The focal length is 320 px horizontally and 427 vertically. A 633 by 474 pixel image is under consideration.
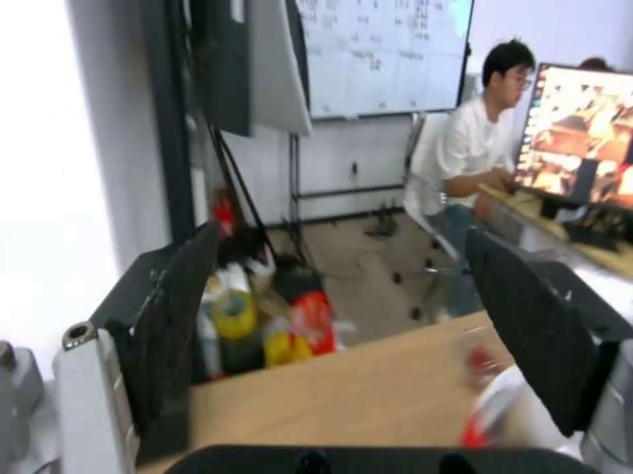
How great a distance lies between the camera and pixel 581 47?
318.3 centimetres

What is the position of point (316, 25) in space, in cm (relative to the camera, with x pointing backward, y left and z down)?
(-232.9, -0.5, -118.1)

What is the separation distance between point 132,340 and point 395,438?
61.8 cm

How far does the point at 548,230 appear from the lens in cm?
116.9

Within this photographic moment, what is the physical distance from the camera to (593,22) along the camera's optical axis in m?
3.13

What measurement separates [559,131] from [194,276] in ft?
4.68

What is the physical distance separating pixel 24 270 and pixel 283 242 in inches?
87.72

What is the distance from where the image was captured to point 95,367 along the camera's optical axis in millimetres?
69

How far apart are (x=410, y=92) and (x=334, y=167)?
2.676ft

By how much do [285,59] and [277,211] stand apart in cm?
152.6

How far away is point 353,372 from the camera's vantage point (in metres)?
0.72

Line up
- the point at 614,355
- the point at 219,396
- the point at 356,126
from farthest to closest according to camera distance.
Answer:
the point at 356,126, the point at 219,396, the point at 614,355

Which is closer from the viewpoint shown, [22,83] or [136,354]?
[136,354]

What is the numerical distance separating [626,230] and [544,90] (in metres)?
0.47

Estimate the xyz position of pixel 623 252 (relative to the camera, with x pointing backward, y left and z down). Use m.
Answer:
(-1.035, -1.014, 0.031)

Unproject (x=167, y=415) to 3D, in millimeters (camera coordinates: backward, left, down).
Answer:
(-507, 237, 211)

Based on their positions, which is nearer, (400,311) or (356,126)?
(400,311)

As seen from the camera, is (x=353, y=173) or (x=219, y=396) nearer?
(x=219, y=396)

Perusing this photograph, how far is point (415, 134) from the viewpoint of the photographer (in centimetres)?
209.7

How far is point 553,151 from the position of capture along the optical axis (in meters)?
1.17

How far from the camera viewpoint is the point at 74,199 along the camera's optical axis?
1.551ft

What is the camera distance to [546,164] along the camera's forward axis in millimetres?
1191

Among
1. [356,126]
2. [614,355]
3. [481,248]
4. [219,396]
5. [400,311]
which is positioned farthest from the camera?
[356,126]
